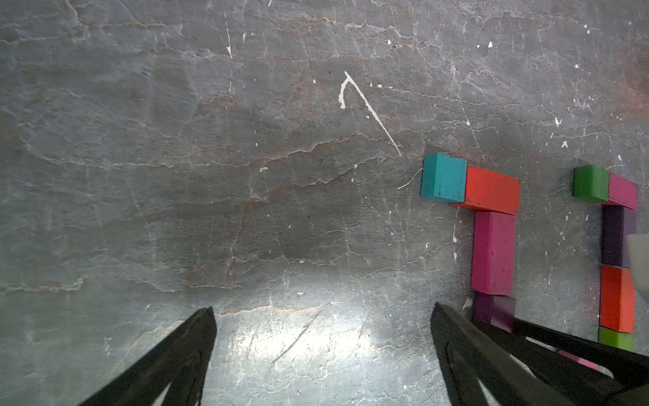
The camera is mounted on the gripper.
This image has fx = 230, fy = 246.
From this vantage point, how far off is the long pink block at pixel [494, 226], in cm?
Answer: 18.1 centimeters.
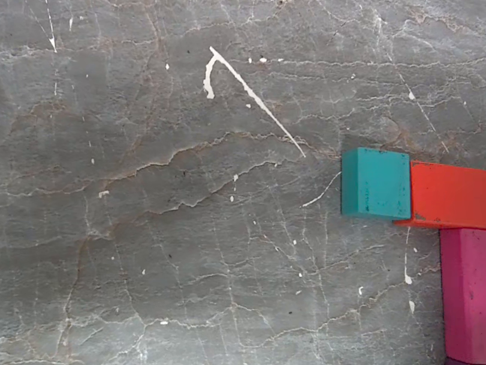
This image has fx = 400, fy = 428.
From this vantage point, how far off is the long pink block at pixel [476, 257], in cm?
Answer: 20.2 centimeters.
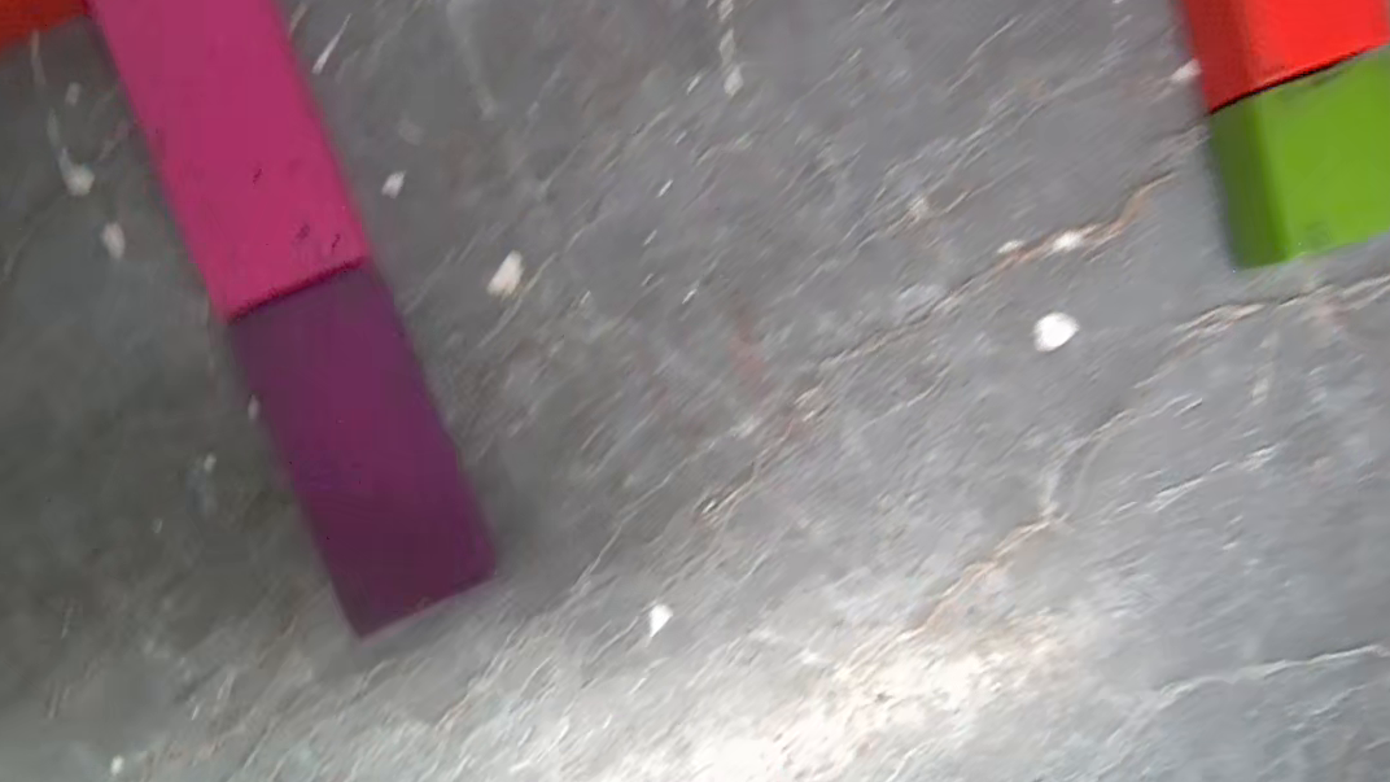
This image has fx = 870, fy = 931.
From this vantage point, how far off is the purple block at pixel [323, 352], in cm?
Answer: 16.2 centimeters.
